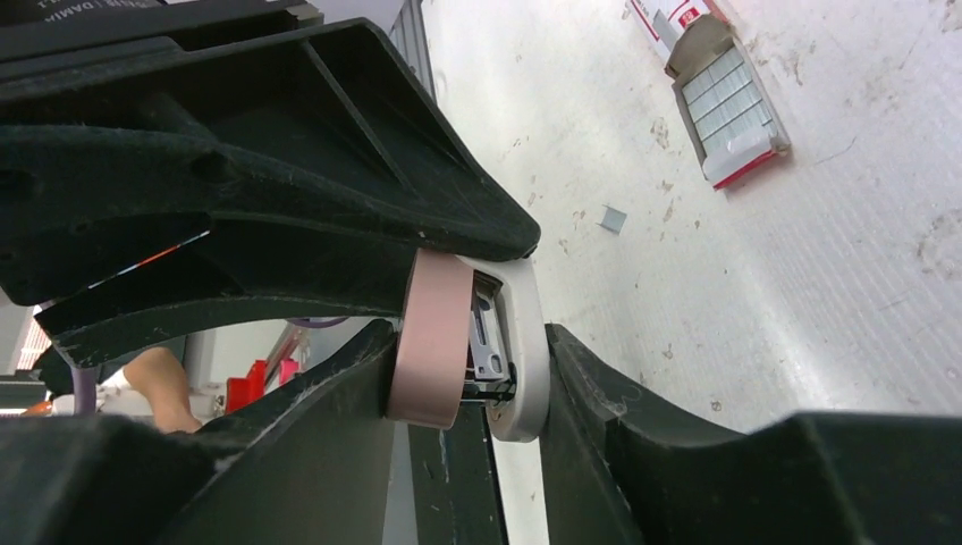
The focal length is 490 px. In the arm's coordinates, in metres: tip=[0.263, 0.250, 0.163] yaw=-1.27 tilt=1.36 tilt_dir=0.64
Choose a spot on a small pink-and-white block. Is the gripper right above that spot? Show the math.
Small pink-and-white block: pixel (431, 341)
Spot straight below the gripper: (749, 365)
Error right in the image ≈ 0.025 m (measured in the arm's xy plane; from this camera angle, the point appears left of the landing spot)
Error up in the image ≈ -0.009 m (measured in the arm's xy plane; from this camera angle, the point appears above the landing spot)
Image right, in the arm's axes = (cos(yaw), sin(yaw)) = (cos(-1.27), sin(-1.27)) = (0.296, -0.955)
Image up, in the arm's axes = (-sin(yaw), cos(yaw)) = (0.955, 0.296)
Move = error right × image right + error up × image up = 0.025 × (0.296, -0.955) + (-0.009) × (0.955, 0.296) = (-0.001, -0.027) m
New position = tip + move = (0.263, 0.250) + (-0.001, -0.027) = (0.262, 0.223) m
Length of the move = √((-0.001)² + (-0.027)²) = 0.027 m
Lined up (within 0.02 m)? 0.027 ≥ 0.02, so no
